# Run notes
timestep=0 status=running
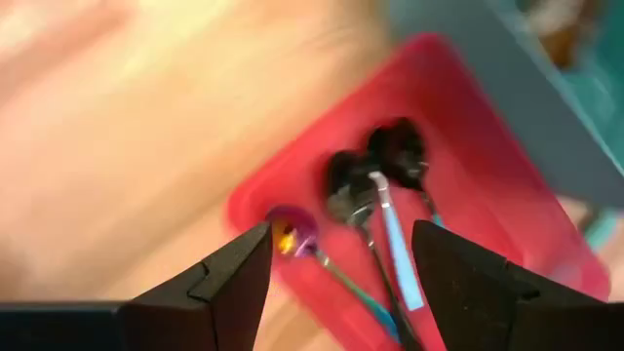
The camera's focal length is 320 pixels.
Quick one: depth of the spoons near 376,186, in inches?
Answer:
9.5
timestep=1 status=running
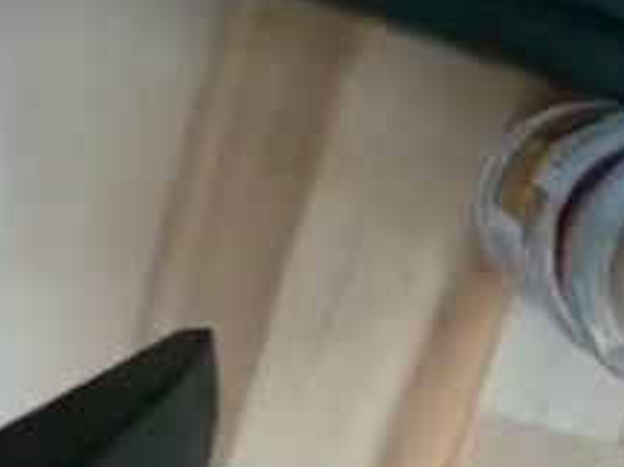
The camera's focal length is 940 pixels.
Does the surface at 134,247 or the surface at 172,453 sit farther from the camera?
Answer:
surface at 134,247
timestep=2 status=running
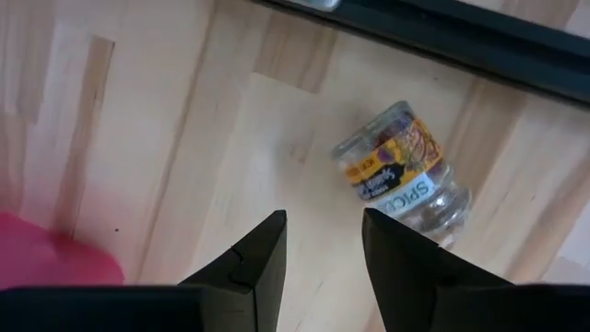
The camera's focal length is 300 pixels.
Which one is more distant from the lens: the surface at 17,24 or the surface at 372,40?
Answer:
surface at 17,24
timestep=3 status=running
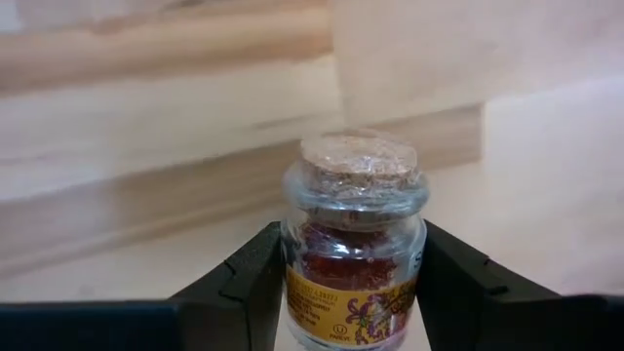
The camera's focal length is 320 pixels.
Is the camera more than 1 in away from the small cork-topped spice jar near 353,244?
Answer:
Yes.
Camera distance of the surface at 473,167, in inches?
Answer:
4.7
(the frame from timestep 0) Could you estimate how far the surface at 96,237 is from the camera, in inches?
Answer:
9.0
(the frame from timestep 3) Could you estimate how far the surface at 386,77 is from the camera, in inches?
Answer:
4.1
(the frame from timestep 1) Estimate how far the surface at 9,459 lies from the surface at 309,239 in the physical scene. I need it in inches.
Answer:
4.1
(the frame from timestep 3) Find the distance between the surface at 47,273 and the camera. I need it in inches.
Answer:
4.1
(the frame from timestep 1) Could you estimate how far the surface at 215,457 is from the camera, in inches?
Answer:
7.2
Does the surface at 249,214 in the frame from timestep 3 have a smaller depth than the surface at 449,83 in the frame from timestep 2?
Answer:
Yes.
